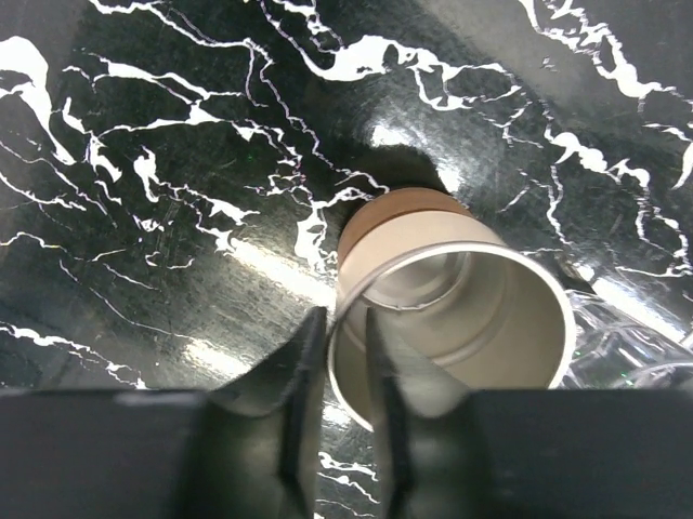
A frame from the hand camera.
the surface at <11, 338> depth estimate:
22 centimetres
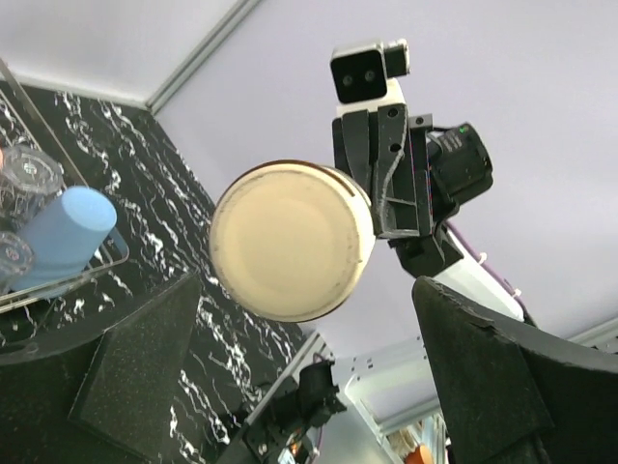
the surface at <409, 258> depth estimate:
40 centimetres
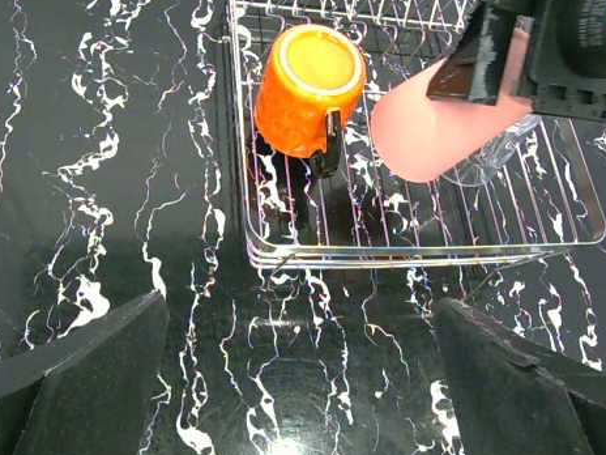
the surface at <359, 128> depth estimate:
55 centimetres
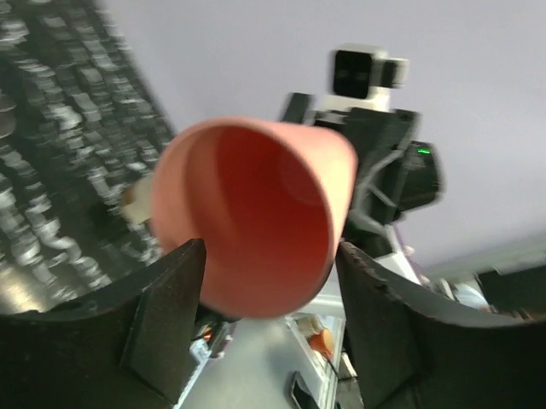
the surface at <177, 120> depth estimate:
81 centimetres
